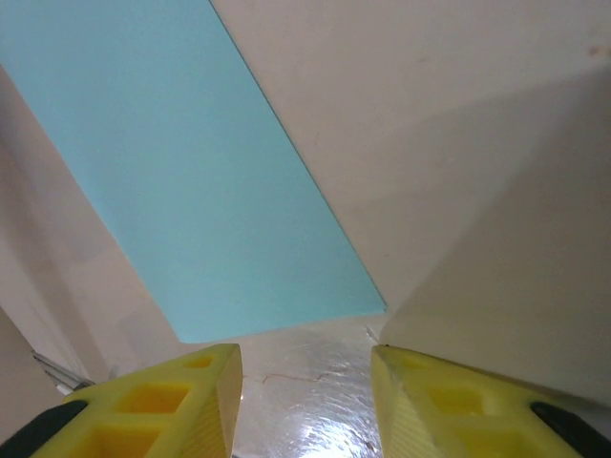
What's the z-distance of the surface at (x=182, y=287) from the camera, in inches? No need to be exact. 5 in
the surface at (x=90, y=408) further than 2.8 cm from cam Yep
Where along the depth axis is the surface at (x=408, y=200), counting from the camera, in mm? 67 mm
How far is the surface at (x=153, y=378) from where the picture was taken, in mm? 73 mm
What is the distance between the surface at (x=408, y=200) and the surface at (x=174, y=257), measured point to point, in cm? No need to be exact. 9 cm
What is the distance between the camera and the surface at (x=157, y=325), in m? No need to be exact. 0.18 m
